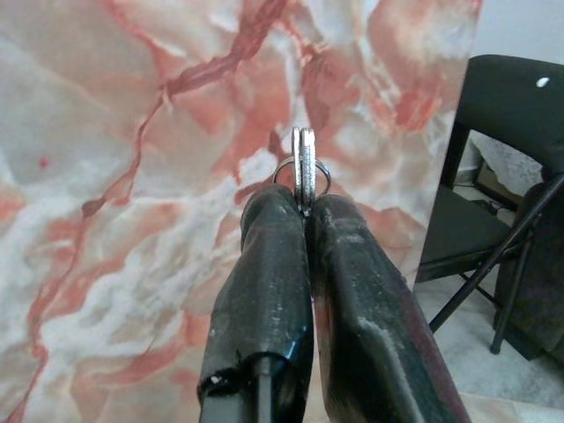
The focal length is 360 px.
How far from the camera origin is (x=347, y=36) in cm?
22.0

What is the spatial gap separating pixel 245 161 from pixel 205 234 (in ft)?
0.190

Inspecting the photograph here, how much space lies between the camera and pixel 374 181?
284 millimetres

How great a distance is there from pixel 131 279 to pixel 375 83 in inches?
8.46

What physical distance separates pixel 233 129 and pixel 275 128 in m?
0.028

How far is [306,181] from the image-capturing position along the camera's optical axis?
0.321ft

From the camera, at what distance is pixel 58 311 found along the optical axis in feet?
0.741

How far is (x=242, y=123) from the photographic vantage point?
8.58 inches

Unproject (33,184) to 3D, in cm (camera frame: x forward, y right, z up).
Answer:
(18.7, -12.8, 1.2)

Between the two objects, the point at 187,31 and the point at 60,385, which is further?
the point at 60,385

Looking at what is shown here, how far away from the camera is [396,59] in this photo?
0.796 ft

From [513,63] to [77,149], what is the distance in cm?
90.8

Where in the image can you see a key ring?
(303, 172)

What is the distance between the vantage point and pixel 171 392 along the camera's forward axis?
30.0cm

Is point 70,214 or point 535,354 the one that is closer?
point 70,214

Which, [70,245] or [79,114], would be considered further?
[70,245]

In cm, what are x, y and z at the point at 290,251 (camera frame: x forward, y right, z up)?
(6.7, 0.3, -0.8)

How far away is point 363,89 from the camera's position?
242mm
